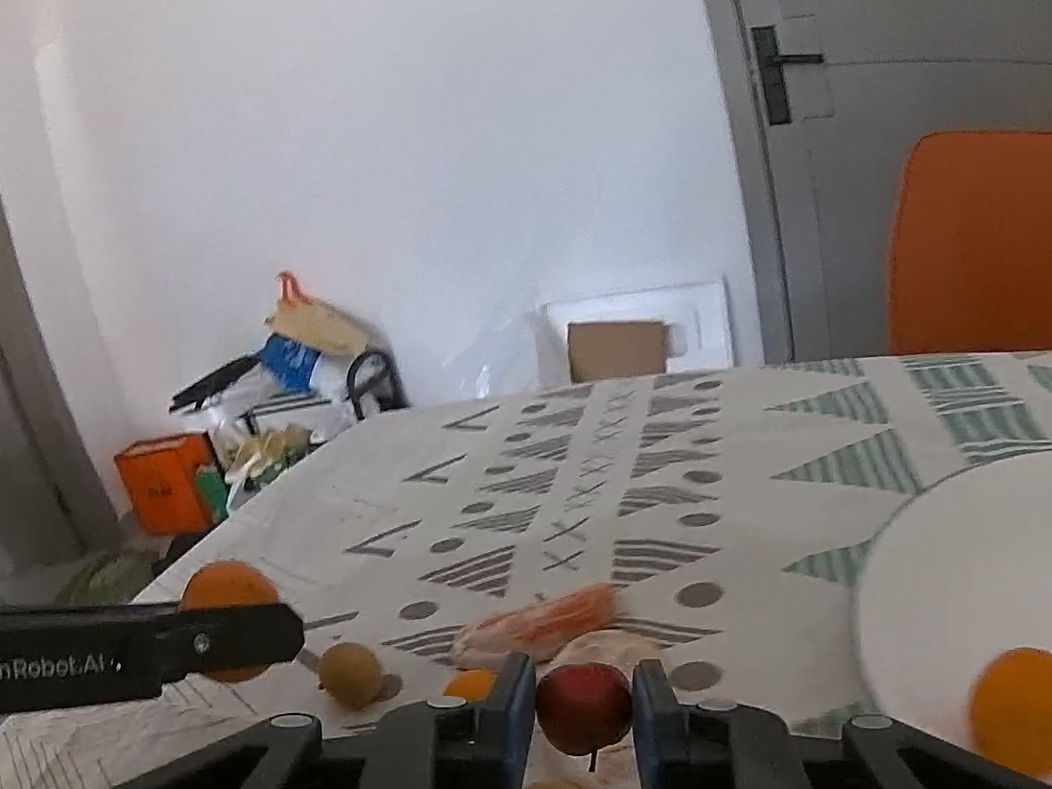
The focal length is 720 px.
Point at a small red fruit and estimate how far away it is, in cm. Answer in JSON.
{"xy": [584, 705], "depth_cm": 12.3}
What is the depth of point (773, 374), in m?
0.482
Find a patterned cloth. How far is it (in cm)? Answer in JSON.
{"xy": [569, 482], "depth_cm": 40.1}
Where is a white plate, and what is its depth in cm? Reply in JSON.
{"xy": [1049, 539], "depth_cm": 23.8}
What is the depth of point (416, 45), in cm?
148.0
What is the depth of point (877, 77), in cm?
128.4
